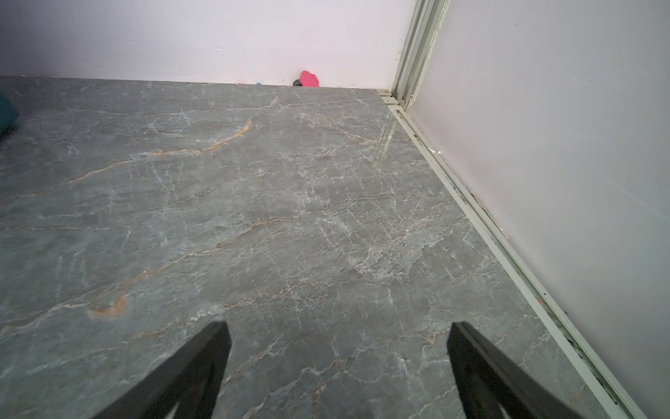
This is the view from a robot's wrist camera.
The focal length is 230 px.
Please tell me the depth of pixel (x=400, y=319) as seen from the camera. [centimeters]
17.5 cm.
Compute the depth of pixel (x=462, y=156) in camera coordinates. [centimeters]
33.4 cm.
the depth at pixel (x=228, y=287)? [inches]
6.7 in.
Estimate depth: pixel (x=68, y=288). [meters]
0.155 m.
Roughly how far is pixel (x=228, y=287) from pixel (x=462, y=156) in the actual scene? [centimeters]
32.8 cm.
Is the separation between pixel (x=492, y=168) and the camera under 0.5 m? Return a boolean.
True
